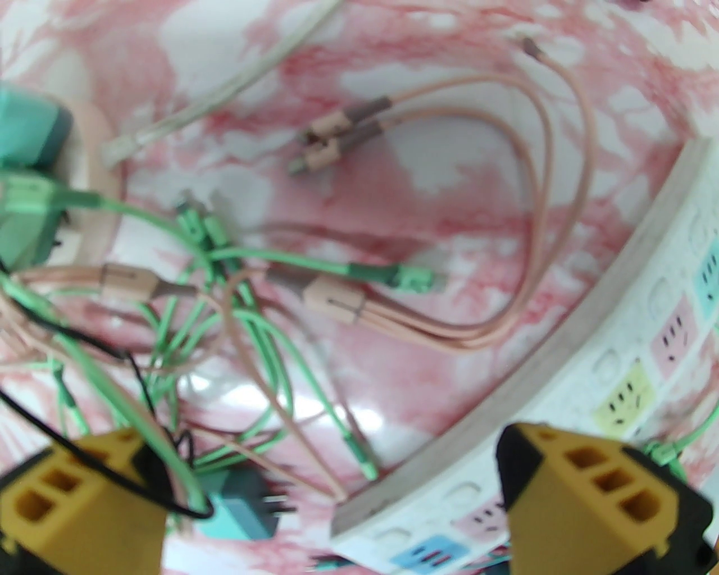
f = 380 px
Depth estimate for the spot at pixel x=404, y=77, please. 13.5 centimetres
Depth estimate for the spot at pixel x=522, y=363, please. 15.5 centimetres
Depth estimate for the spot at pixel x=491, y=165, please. 14.0 centimetres
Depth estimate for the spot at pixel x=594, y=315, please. 13.0 centimetres
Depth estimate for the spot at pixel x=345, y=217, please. 14.8 centimetres
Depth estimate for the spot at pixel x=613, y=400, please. 12.5 centimetres
